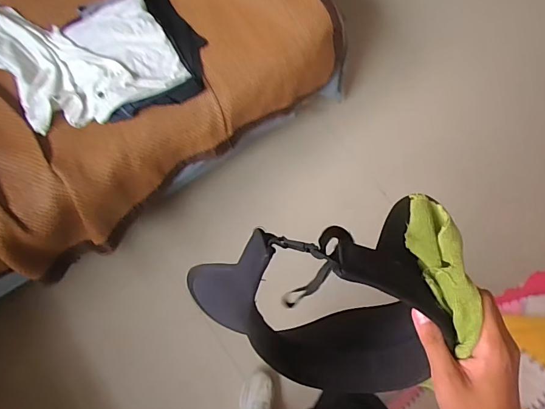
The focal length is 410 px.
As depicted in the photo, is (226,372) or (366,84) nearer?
(226,372)

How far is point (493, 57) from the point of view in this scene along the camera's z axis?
2.000 metres

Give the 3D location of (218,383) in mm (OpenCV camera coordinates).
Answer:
(-207, 688, 1600)

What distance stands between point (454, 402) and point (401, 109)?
174.1 cm

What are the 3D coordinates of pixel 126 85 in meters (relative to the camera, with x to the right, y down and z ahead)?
(-0.365, -0.298, 1.025)

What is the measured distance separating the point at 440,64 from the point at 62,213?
6.055 feet

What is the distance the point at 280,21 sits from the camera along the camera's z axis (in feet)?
3.768

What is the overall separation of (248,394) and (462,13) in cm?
193.7

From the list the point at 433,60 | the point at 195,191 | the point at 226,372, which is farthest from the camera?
the point at 433,60

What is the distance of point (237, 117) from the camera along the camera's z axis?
115.3 cm

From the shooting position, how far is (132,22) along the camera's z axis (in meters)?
1.084

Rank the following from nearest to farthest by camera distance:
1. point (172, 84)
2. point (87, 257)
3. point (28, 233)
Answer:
point (28, 233) → point (172, 84) → point (87, 257)

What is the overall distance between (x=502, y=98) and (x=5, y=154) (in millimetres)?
2140

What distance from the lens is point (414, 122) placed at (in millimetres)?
1893

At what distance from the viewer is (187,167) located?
3.926 feet

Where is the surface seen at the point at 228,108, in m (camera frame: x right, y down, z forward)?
(-0.122, -0.266, 1.121)

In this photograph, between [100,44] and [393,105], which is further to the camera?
[393,105]

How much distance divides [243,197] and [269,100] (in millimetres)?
434

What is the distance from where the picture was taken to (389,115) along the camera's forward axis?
1839 millimetres

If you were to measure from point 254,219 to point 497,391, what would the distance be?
126.4cm

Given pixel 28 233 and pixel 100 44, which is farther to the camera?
pixel 100 44

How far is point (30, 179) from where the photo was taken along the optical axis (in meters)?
0.973

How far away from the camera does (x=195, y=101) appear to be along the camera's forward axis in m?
1.084
